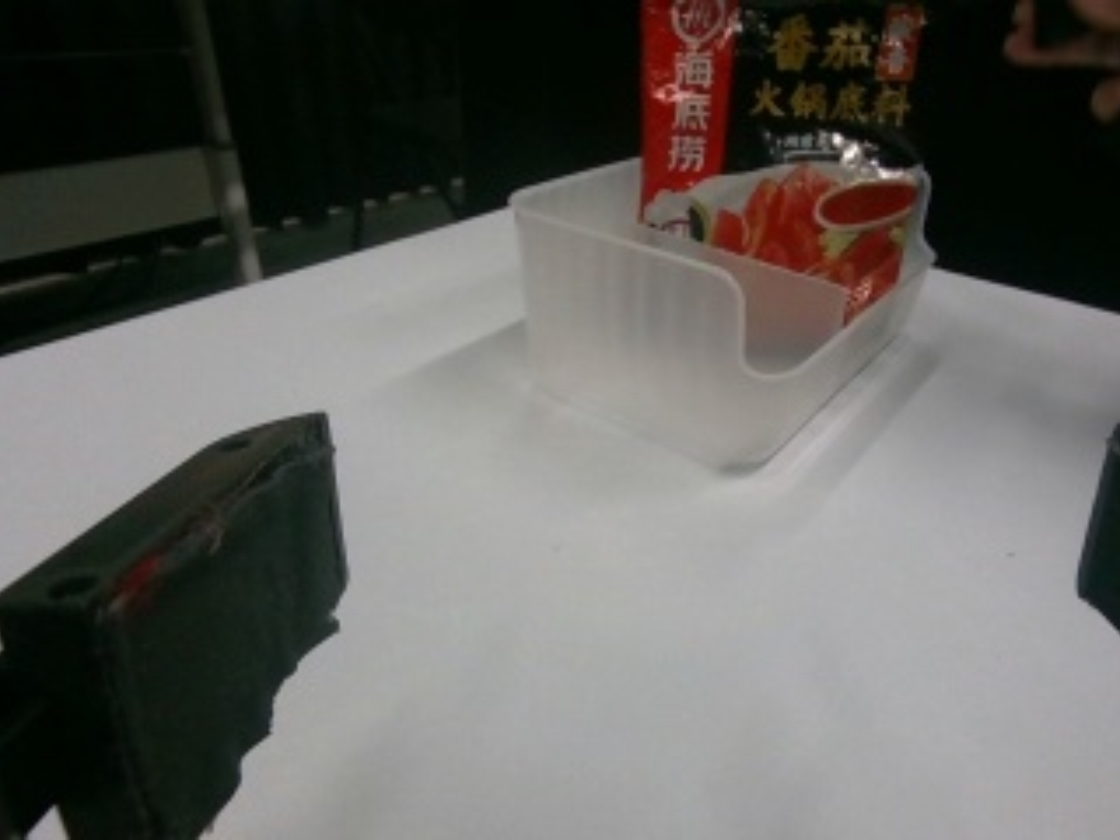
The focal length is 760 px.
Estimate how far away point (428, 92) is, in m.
2.398
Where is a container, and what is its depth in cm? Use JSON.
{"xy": [687, 341], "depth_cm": 30.1}
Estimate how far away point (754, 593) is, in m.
0.270
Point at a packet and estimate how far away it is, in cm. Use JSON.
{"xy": [782, 173], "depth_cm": 38.3}
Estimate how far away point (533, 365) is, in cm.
36.9
